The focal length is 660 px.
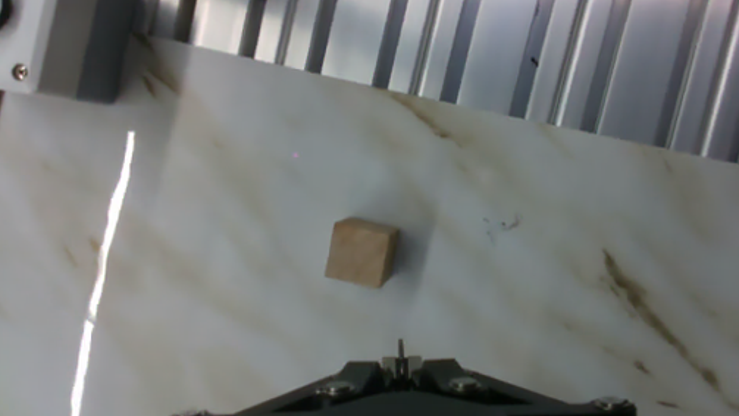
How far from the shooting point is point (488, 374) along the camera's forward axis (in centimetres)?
37.4

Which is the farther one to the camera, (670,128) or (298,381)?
(298,381)

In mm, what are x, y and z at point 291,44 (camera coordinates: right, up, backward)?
(-44, 93, -380)

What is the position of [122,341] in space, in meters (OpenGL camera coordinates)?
(-0.144, -0.078, -0.405)

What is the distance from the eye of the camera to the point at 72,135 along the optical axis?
15.73 inches

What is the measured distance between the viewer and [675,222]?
35.3cm

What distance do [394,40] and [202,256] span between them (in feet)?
0.55

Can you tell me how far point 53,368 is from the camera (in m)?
0.41

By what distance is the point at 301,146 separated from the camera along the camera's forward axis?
38.0cm

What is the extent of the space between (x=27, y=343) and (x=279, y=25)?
24.1cm

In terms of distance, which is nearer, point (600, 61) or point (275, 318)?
point (600, 61)

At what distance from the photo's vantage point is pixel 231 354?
39.6 cm

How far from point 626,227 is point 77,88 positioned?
0.986ft

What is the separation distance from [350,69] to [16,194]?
0.21 meters

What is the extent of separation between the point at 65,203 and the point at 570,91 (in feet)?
0.98

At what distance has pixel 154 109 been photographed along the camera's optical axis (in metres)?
0.39

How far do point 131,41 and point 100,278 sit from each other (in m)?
0.14

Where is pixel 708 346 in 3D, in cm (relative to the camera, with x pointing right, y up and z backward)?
(18.5, -7.5, -35.5)

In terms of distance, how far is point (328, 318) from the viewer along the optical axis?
0.39 metres

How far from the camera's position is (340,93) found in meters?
0.38
